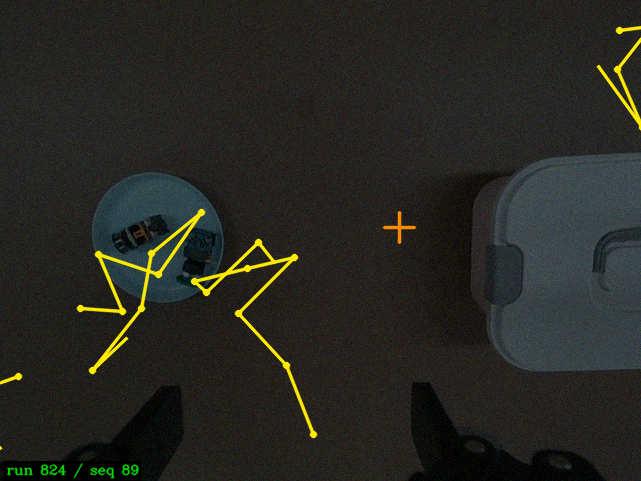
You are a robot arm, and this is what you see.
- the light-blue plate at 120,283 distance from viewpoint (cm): 55.4
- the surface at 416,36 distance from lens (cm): 50.5
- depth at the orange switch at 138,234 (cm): 52.0
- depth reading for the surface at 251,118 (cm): 52.6
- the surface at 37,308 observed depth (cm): 58.1
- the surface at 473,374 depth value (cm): 59.8
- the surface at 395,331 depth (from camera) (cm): 58.5
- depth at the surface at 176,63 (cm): 51.3
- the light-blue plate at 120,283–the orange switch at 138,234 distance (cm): 8.7
